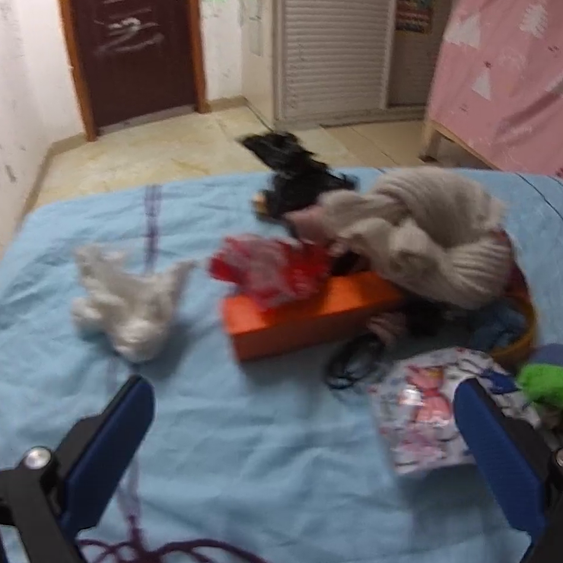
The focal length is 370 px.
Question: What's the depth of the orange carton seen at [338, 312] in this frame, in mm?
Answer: 177 mm

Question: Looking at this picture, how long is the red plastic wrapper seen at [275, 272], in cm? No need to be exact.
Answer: 6 cm

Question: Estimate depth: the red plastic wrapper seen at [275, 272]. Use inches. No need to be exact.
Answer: 7 in

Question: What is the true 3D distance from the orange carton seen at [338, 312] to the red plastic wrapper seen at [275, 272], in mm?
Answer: 36 mm

